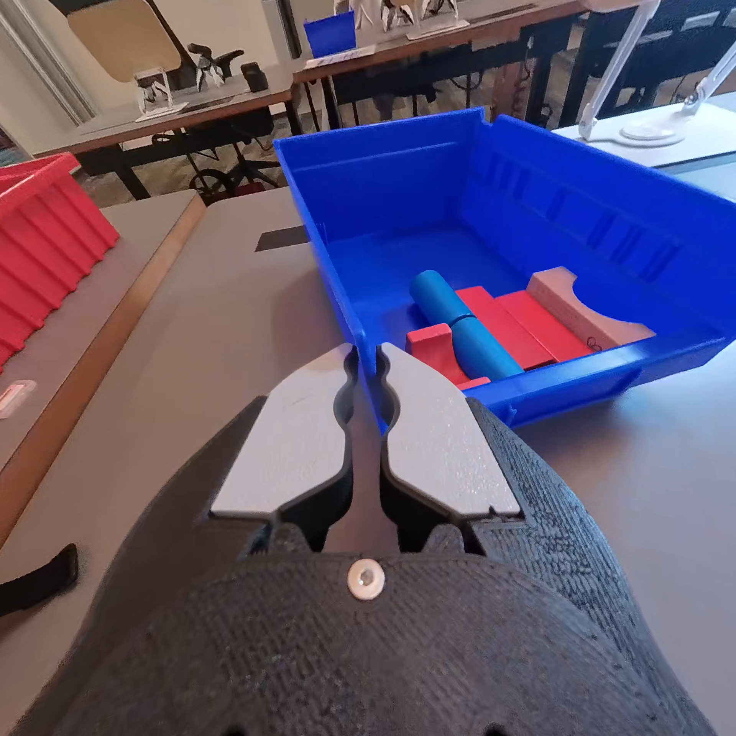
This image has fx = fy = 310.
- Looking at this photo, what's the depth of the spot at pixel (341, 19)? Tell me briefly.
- Maybe 1.2 metres.
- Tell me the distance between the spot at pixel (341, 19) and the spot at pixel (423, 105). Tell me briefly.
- Straight line: 1.7 metres.
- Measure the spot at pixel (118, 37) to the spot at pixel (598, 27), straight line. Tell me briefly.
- Just about 2.0 metres.
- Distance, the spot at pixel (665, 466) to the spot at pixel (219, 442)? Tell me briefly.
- 0.2 metres or so.
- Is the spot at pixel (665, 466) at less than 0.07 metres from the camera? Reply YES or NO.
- NO
